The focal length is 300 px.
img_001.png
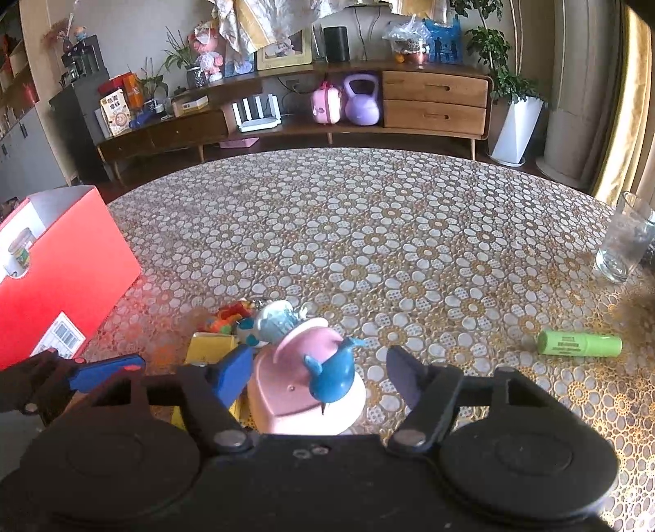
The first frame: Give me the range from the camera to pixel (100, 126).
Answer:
Roughly 160.8 centimeters.
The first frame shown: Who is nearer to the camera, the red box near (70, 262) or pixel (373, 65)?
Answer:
The red box near (70, 262).
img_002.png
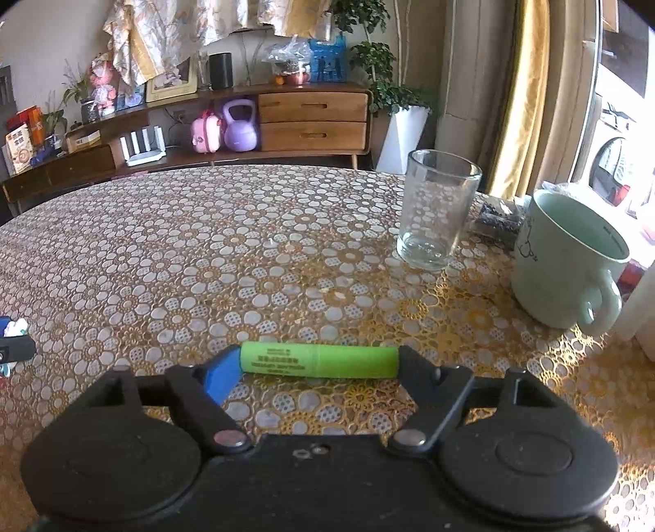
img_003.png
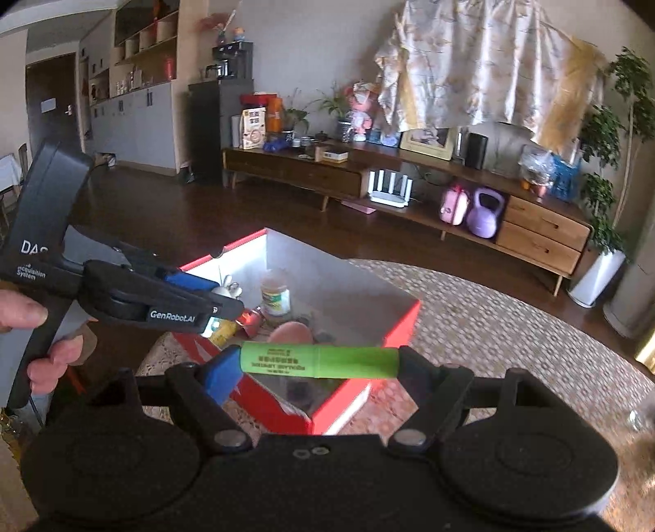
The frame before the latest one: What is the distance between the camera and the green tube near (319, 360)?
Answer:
Roughly 14.5 centimeters.
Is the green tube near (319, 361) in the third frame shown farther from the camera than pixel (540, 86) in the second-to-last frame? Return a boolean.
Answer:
False
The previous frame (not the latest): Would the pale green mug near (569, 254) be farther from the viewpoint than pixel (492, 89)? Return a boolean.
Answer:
False
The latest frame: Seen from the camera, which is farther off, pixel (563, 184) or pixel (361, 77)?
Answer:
Pixel (361, 77).
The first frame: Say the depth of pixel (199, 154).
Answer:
Roughly 168.7 centimeters.
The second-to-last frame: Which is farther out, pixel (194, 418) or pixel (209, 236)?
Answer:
Pixel (209, 236).
